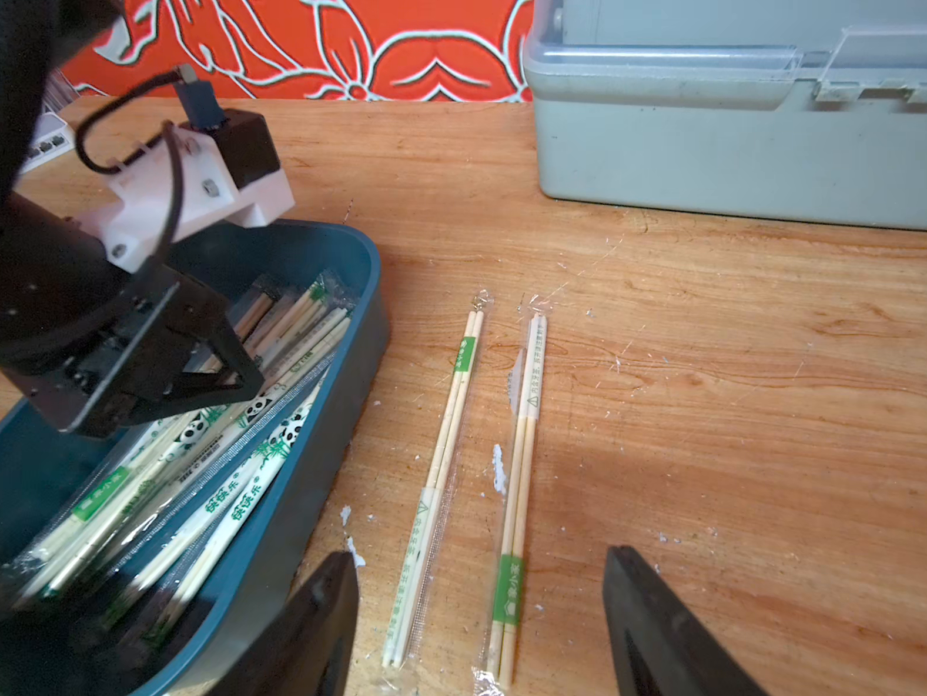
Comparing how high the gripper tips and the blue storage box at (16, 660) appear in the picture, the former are higher.
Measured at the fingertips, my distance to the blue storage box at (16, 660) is 23.7 cm.
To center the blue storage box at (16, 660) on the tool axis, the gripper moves 20.8 cm to the left and 10.9 cm down.
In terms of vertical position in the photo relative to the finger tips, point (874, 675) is further down.
